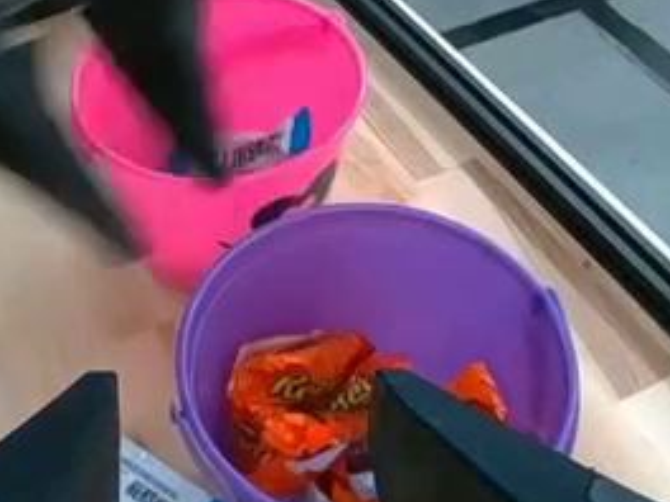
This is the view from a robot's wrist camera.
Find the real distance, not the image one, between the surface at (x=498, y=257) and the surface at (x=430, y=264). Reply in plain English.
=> I get 3.3 centimeters.
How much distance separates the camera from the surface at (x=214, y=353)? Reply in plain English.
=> That's 34.5 centimeters.
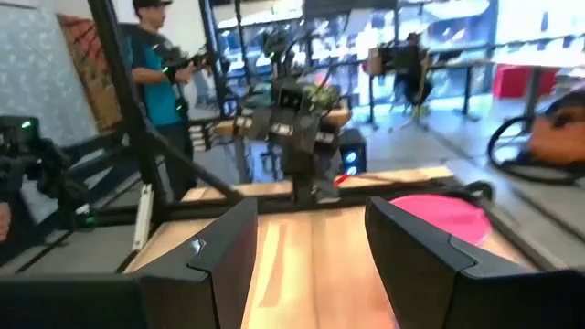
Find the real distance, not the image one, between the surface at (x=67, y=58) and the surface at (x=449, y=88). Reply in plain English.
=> I get 498.2 centimeters.
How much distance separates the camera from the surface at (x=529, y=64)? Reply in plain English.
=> That's 263.4 centimeters.
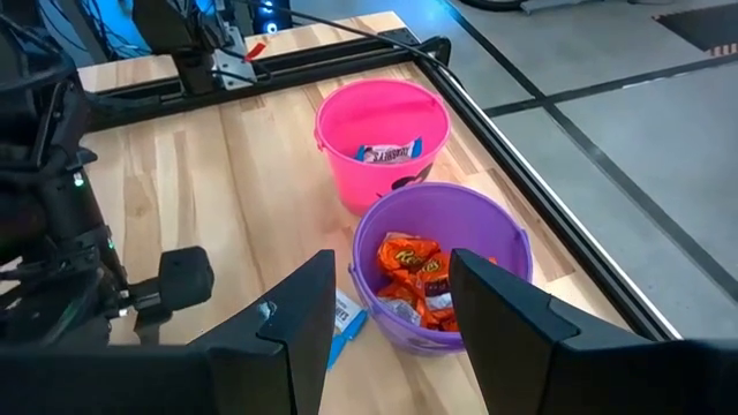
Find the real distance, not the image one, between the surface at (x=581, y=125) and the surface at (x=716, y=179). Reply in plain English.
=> I get 59.9 centimeters.
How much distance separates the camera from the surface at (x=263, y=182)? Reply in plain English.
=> That's 50.3 centimeters.
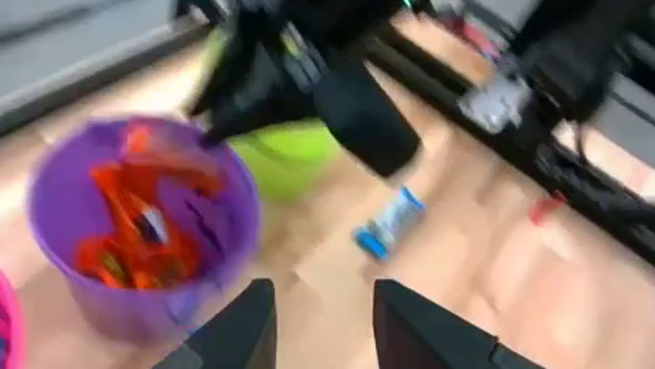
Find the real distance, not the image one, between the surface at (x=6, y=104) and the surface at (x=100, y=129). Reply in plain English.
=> I get 17.5 centimeters.
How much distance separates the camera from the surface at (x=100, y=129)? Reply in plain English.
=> That's 34.3 centimeters.
